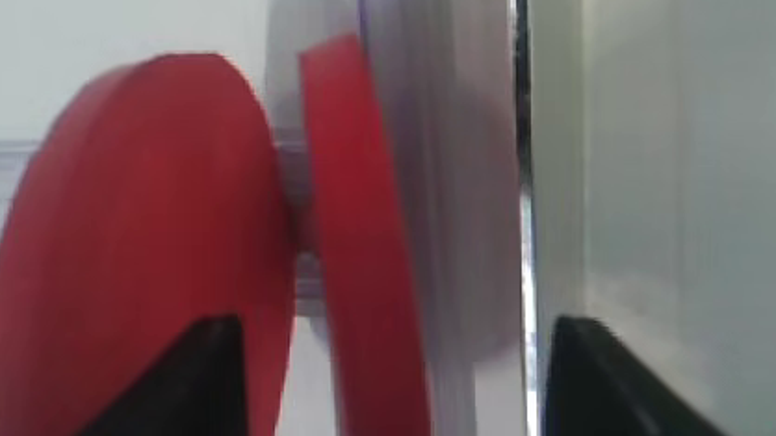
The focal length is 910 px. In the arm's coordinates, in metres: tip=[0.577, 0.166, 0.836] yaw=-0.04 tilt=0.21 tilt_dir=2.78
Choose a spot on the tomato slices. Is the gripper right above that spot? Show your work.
Tomato slices: pixel (348, 349)
Going straight down, the gripper lands at: (395, 351)
Offset right in the picture ≈ -0.001 m
Offset up in the picture ≈ 0.012 m
Picture right, in the arm's axes = (cos(yaw), sin(yaw)) = (cos(-0.04), sin(-0.04)) = (0.999, -0.040)
Picture up, in the arm's axes = (-sin(yaw), cos(yaw)) = (0.040, 0.999)
Move = offset right × picture right + offset up × picture up = -0.001 × (0.999, -0.040) + 0.012 × (0.040, 0.999) = (-0.001, 0.012) m
Target = tip + move = (0.577, 0.166) + (-0.001, 0.012) = (0.576, 0.178) m
Length of the move = √((-0.001)² + 0.012²) = 0.012 m
Lined up (within 0.02 m)? 0.012 < 0.02, so yes
